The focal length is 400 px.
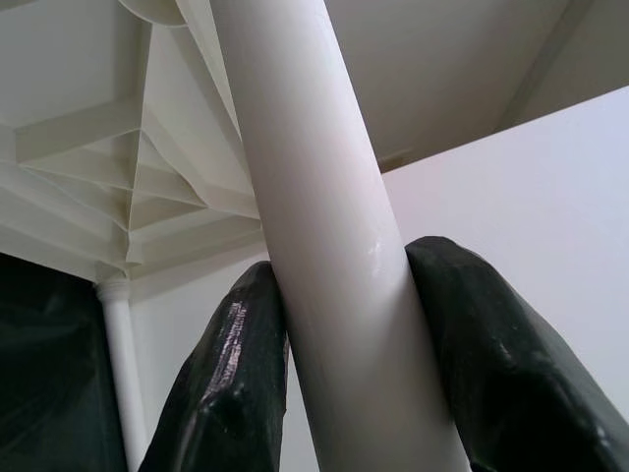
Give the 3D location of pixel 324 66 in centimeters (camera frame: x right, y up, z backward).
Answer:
(0.2, 3.8, -9.0)

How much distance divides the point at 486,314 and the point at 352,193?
0.035 m

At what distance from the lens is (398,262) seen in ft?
0.263

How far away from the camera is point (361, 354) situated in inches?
2.87

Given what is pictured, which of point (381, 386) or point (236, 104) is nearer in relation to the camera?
point (381, 386)

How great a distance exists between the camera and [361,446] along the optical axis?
0.069m

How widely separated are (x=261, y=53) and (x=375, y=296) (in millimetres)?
59

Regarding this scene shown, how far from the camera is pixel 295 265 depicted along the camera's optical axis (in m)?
0.080

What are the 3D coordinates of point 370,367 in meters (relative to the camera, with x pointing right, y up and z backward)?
(0.010, -0.025, -0.072)

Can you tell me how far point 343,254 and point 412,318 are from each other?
18 mm

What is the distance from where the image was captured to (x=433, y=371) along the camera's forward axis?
0.241ft

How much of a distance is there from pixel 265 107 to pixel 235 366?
54mm

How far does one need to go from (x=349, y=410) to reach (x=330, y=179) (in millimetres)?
44

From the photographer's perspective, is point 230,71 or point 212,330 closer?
point 212,330

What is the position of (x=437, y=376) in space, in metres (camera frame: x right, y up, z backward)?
(0.023, -0.027, -0.073)

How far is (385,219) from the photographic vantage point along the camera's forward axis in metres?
0.084

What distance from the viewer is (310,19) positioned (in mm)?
92

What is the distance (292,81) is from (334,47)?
16 mm

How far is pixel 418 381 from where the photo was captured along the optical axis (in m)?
0.072

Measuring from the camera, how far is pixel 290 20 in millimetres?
91
